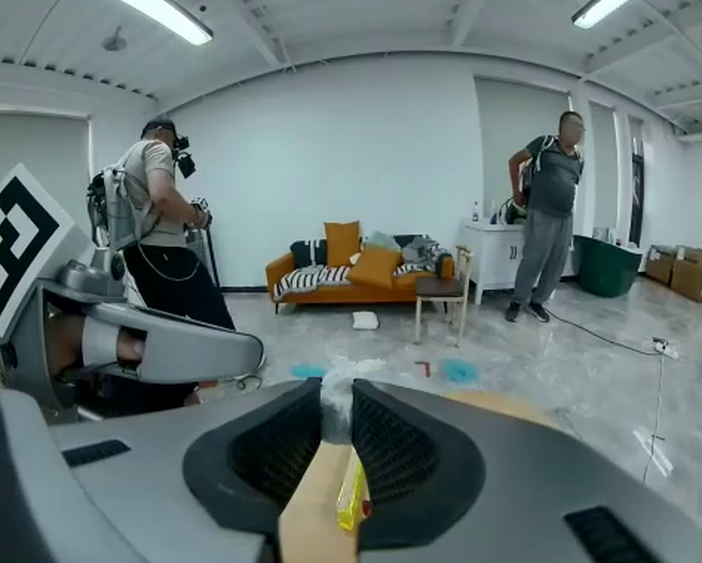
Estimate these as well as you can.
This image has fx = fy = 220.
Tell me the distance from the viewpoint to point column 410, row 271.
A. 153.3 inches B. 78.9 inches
B. 78.9 inches
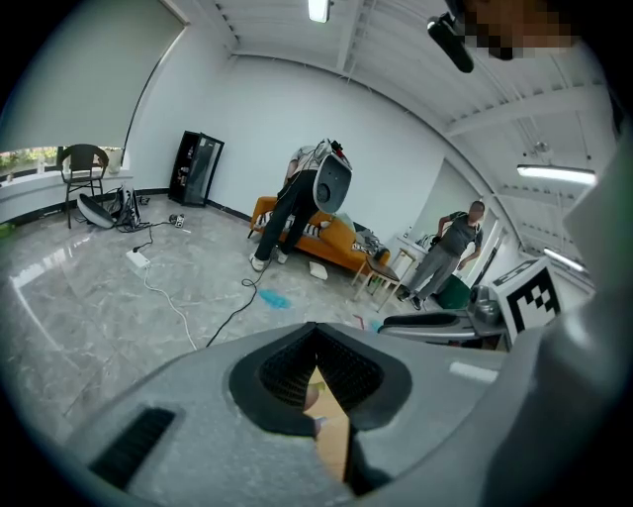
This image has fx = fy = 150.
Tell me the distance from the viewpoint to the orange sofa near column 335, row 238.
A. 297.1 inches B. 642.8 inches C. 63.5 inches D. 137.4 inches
C. 63.5 inches
